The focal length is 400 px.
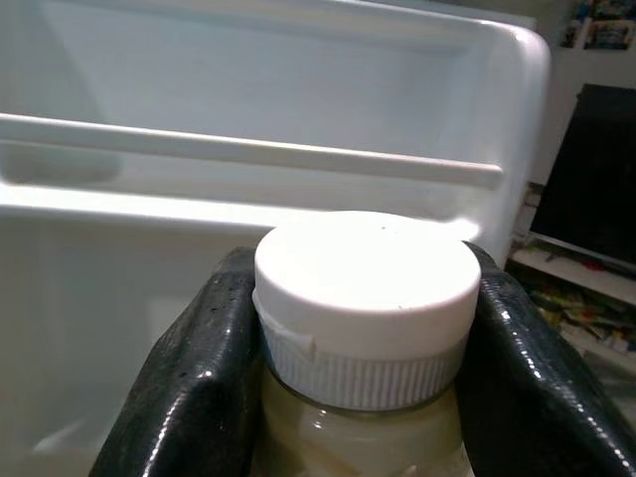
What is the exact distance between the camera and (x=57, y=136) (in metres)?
0.197

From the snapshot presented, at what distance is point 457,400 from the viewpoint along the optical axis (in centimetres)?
7.1

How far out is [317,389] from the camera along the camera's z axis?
6.2 centimetres

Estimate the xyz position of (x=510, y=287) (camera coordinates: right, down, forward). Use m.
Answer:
(0.034, 0.009, 0.070)

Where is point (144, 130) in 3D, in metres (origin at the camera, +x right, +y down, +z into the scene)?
(-0.086, -0.052, 0.202)

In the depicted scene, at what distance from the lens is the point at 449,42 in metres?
0.256

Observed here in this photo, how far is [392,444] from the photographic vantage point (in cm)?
6.4

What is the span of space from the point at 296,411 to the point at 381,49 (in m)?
0.243

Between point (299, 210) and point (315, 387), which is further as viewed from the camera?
point (299, 210)

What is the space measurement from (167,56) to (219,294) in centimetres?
22.1

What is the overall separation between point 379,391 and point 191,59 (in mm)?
241

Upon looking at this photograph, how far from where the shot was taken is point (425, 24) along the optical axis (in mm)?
247

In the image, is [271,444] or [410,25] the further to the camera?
[410,25]

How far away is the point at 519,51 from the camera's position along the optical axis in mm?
234

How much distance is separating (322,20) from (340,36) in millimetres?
14

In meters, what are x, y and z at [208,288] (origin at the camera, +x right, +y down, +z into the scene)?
(-0.019, 0.010, 0.072)

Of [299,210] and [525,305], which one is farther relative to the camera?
[299,210]

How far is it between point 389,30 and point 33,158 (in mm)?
213

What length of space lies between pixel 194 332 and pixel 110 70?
9.32 inches

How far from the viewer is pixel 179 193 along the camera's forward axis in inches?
8.52

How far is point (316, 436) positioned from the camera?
0.063m
